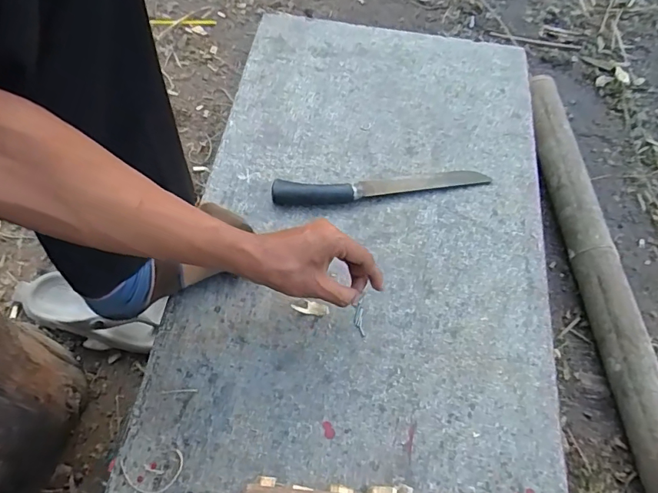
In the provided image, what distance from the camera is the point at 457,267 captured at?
1.961ft

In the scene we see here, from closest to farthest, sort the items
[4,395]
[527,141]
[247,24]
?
[4,395], [527,141], [247,24]

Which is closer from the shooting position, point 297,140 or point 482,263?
point 482,263

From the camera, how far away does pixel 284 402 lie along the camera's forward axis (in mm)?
506

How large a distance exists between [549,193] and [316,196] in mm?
596

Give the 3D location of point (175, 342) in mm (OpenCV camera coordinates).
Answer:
(-173, 108, 529)

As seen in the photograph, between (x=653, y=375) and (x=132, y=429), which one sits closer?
(x=132, y=429)

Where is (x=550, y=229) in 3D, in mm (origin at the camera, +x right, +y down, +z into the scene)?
(446, -35, 970)

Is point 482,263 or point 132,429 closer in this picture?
point 132,429

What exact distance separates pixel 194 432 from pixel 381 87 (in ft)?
1.822

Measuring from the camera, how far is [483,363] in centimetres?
54.0

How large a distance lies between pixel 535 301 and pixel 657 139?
2.518 ft

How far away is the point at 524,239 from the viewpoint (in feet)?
2.044

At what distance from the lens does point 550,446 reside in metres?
0.501

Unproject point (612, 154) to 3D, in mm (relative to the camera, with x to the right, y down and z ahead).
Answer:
(630, -205, 1075)

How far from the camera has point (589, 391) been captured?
81.0 centimetres

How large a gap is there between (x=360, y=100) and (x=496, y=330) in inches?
15.43

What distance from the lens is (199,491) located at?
18.07 inches

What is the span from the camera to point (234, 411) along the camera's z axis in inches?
19.59

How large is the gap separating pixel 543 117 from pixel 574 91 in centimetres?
20.6

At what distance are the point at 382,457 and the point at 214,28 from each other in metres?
1.111

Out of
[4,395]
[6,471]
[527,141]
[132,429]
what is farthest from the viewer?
[527,141]

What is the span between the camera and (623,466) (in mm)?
746
